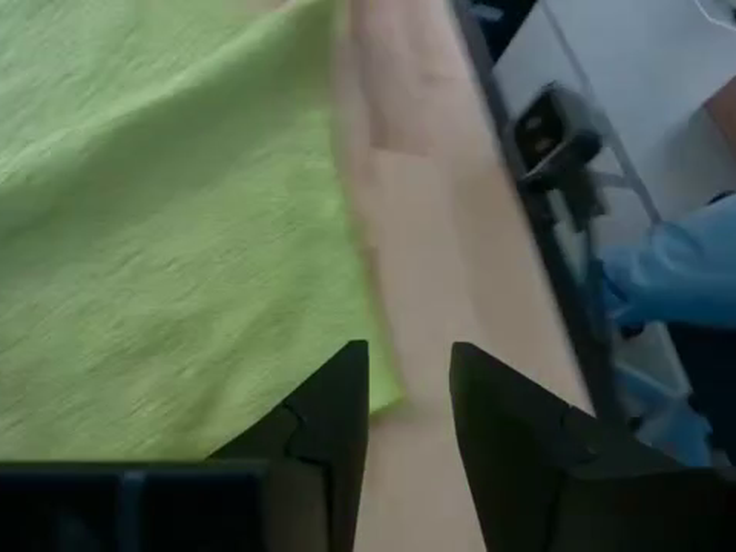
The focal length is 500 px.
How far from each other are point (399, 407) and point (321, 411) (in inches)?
5.57

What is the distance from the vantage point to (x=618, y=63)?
2.400 m

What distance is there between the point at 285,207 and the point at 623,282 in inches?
7.83

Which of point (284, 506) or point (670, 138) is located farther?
point (670, 138)

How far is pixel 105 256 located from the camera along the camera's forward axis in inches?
7.72

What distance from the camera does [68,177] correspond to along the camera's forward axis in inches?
8.22

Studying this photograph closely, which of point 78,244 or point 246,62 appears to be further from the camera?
point 246,62

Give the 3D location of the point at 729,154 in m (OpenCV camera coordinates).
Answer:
(1.698, -0.573, 2.299)

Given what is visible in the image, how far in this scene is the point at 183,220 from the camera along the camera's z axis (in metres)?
0.217

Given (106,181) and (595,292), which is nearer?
(106,181)

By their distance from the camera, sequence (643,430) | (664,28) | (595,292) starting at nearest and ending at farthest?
(643,430)
(595,292)
(664,28)

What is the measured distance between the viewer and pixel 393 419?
0.203m

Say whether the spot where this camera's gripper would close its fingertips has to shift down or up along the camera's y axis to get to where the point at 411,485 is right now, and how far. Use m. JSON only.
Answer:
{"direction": "down", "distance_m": 0.061}

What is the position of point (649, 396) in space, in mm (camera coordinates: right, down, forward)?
(147, 63, 255)

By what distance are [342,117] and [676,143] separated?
2399mm

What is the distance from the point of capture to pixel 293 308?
0.699 ft

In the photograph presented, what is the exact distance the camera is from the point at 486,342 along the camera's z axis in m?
0.239

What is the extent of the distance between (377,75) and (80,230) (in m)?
0.205

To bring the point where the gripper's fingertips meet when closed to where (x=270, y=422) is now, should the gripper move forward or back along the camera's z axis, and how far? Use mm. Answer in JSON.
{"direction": "back", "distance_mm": 41}

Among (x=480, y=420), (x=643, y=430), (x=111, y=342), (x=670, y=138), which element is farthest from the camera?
(x=670, y=138)

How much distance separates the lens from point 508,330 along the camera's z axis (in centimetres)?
24.7

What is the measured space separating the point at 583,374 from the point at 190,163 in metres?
0.218

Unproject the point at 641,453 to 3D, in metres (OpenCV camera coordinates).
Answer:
(0.034, 0.022, 0.061)

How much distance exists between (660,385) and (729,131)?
2.741 metres

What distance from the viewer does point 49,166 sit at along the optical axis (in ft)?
0.683

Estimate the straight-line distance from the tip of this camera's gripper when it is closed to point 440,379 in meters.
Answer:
0.115

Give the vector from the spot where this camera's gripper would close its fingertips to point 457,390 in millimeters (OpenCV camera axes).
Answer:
(6, 2, -14)
